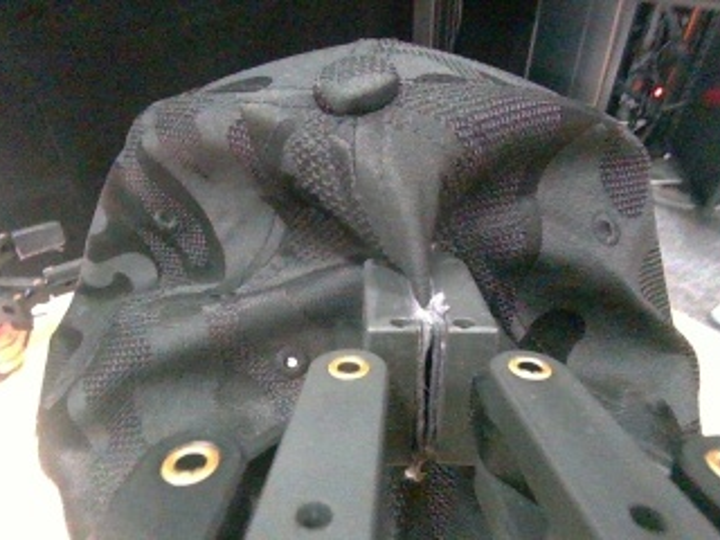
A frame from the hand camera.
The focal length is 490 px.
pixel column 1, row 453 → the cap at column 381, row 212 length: 17.4 inches.
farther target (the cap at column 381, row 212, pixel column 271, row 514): The cap at column 381, row 212.
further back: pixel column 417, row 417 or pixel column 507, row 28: Pixel column 507, row 28.
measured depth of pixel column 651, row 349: 4.8 inches.
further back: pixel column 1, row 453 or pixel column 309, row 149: Pixel column 1, row 453.
